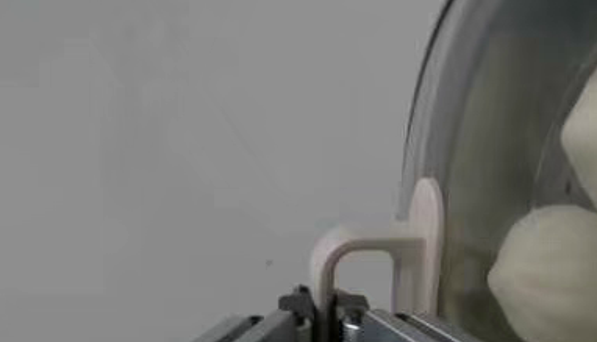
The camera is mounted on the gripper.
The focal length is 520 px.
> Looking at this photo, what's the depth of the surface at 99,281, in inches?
Approximately 20.4 in.
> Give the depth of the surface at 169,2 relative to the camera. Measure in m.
Close to 0.491 m.
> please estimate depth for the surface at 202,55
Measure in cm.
That's 49.8 cm.
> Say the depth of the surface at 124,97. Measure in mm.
Roughly 501 mm.
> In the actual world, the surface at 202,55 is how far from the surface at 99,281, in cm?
roughly 25.1 cm
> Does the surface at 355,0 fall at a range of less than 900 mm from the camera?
yes
